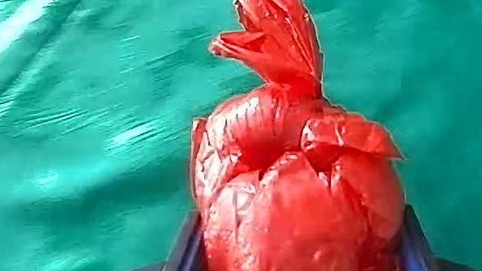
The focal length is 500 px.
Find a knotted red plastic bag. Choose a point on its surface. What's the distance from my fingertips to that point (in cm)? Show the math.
Where the fingertips would meet: at (299, 245), depth: about 12.9 cm
Knotted red plastic bag: at (294, 178), depth: about 10.3 cm
Ahead = object depth - fingertip depth = 10.3 - 12.9 = -2.6 cm
Right of the fingertips: about -0.1 cm
Down from the fingertips: about -2.2 cm
Distance = sqrt(ahead^2 + right^2 + down^2) = sqrt((-2.6)^2 + (-0.1)^2 + (-2.2)^2) = 3.4 cm
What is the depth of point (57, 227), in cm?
15.3
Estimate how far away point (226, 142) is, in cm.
12.0
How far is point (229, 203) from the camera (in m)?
0.107
